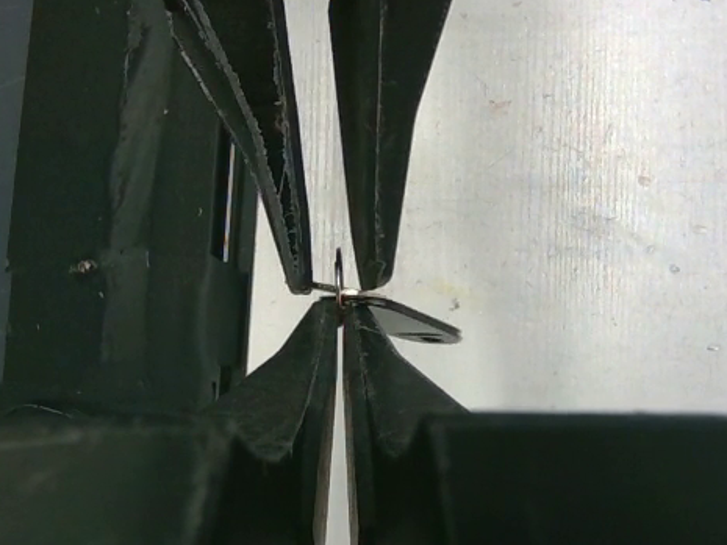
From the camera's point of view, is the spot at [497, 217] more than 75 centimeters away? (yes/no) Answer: No
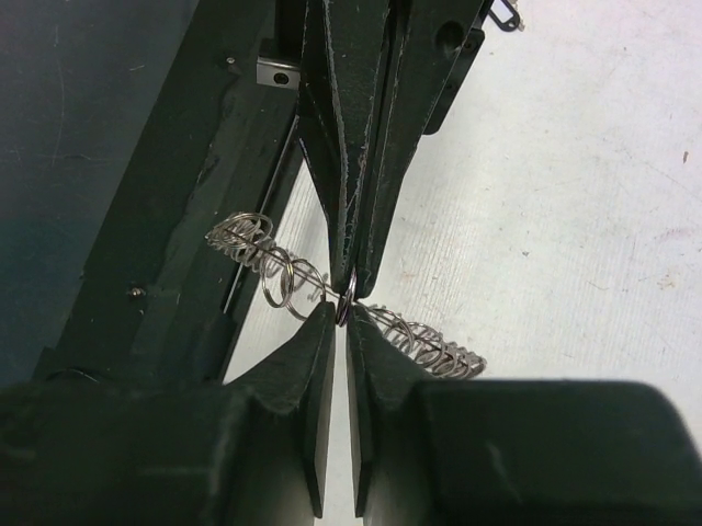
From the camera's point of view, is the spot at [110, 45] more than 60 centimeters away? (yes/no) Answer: No
